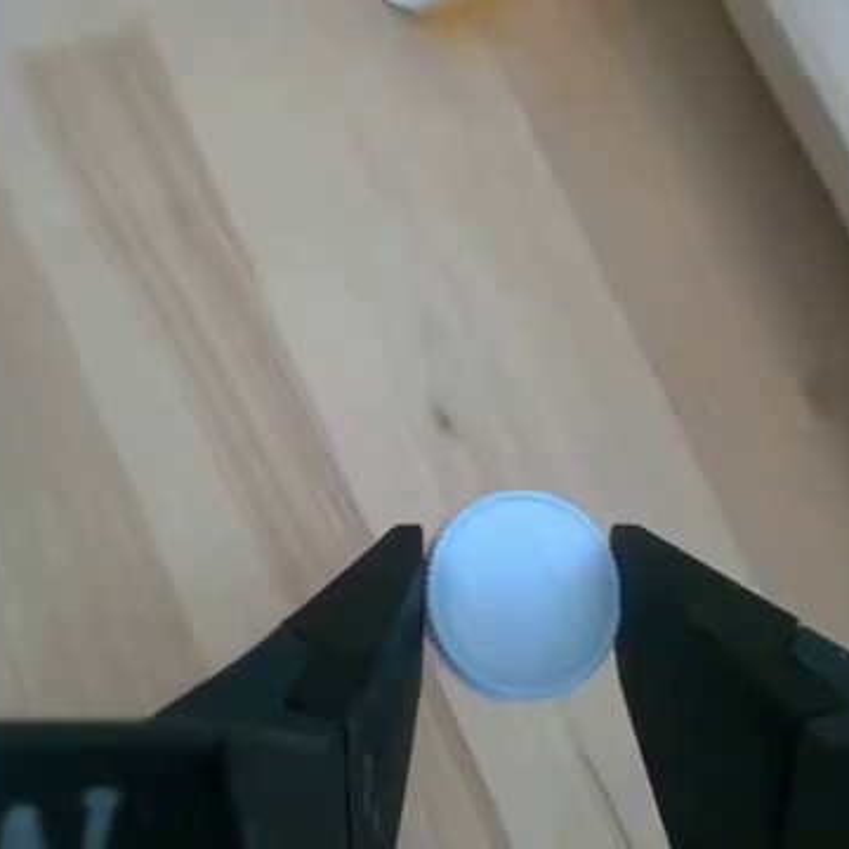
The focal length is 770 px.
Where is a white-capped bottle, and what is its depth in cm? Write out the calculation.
Position in the image: (520, 597)
Edges: (523, 491), (523, 701)
Size in the image = 701 - 491 = 210 px
Physical size: about 2.6 cm
Depth = focal length * physical size / size in the image = 770 * 2.6 / 210 = 9.5 cm
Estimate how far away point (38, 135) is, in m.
0.19
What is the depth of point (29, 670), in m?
0.17
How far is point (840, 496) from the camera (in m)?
0.23
